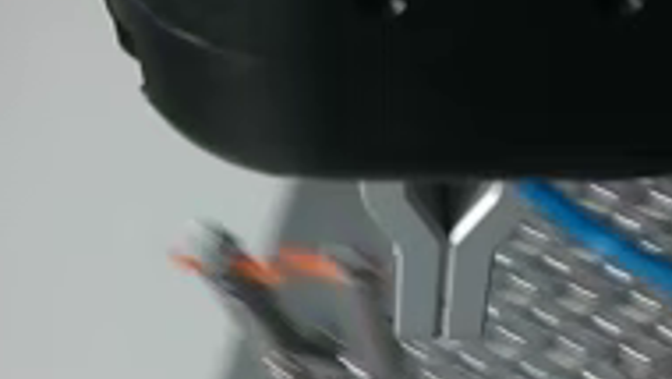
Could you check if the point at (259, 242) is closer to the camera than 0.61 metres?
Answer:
yes
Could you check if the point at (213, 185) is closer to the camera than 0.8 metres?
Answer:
yes
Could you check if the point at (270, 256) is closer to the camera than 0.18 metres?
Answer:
no
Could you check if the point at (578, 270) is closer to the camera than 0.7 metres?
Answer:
yes
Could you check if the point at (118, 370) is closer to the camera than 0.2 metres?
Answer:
no
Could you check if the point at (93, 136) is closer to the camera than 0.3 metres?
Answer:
no
